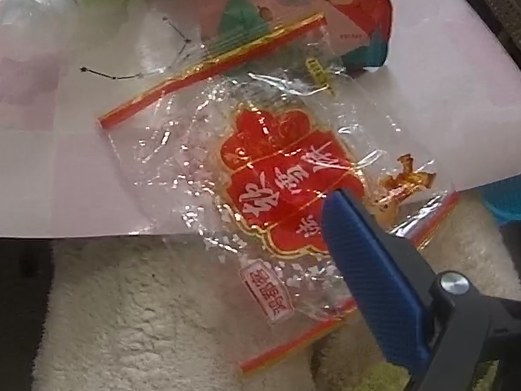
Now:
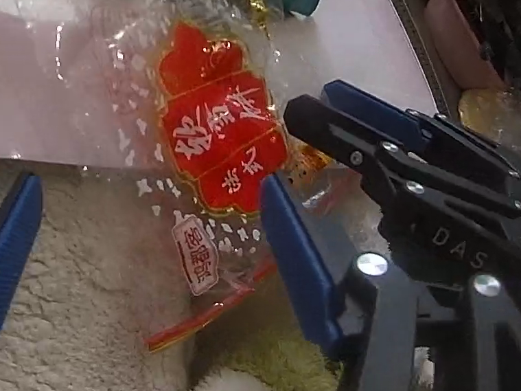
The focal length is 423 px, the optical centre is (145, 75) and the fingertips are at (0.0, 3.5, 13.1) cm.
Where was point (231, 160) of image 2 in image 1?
[306, 209]
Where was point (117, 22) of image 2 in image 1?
[188, 126]
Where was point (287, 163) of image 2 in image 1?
[366, 200]
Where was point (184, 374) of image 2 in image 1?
out of view
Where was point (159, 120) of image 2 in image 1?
[224, 191]
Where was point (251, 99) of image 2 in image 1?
[328, 153]
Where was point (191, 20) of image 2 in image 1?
[254, 104]
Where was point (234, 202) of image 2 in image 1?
[309, 244]
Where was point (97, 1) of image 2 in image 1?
[170, 116]
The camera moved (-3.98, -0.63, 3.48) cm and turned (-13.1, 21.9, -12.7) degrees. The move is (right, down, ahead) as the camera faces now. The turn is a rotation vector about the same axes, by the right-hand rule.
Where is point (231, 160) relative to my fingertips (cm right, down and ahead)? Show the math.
In image 1: (306, 209)
Lens distortion: noticeable, but triangulation still works here
With the camera's turn undone = (306, 209) rotated by (13.1, -21.9, 12.7) degrees = (115, 115)
Disparity in x = 115 − 231 = -116 px
Pixels from centre = 115 − 145 = -30 px
Depth = (focal length × move right − pixels from centre × move ahead) ÷ disparity = (423 × (-3.98) − (-30) × 3.48) ÷ (-116) = (-1683.54 − (-104.4)) ÷ (-116) = -1579.14 ÷ (-116) = 13.6 cm
Right of the camera = (x − centre x) × depth ÷ focal length = (231 − 145) × 13.6 ÷ 423 = 2.8 cm
Down from the camera = (y − centre y) × depth ÷ focal length = (160 − 75) × 13.6 ÷ 423 = 2.7 cm
Offset = (right, down, depth) − fingertips = (2.8, 2.7, 13.6) − (0.0, 3.5, 13.1) = (2.8, -0.8, 0.5) cm
Between the fingers? maybe
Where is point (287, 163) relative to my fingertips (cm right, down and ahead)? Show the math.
In image 1: (366, 200)
Lens distortion: too large to triangulate
Depth by eye ≈ 15.1 cm
Right of the camera ≈ 5.4 cm
Down from the camera ≈ 3.3 cm
Offset = (right, down, depth) − fingertips = (5.4, 3.3, 15.1) − (0.0, 3.5, 13.1) = (5.4, -0.2, 2.0) cm
Between the fingers? no
